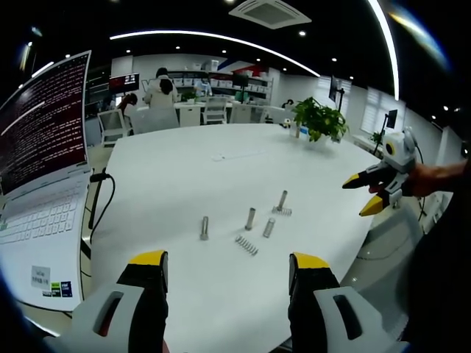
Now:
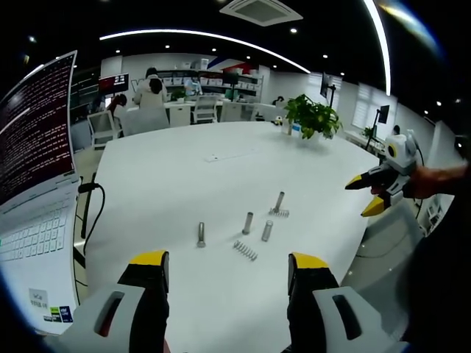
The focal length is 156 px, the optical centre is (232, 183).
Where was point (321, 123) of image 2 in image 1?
[328, 126]
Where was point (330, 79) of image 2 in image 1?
[340, 82]
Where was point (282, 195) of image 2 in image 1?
[285, 194]
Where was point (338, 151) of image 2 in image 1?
[344, 154]
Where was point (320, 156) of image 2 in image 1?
[326, 159]
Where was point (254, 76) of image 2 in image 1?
[264, 78]
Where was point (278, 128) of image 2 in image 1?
[286, 130]
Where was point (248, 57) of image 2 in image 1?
[258, 60]
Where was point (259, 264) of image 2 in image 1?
[260, 259]
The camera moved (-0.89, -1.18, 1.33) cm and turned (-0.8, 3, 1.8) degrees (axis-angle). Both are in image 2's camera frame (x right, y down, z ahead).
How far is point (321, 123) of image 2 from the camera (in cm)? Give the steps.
Same point in image 1: (328, 126)
Lens distortion: too large to triangulate
Depth ≈ 76.4 cm
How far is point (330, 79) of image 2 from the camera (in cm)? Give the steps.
Same point in image 1: (340, 82)
Lens distortion: too large to triangulate
Depth ≈ 406.9 cm
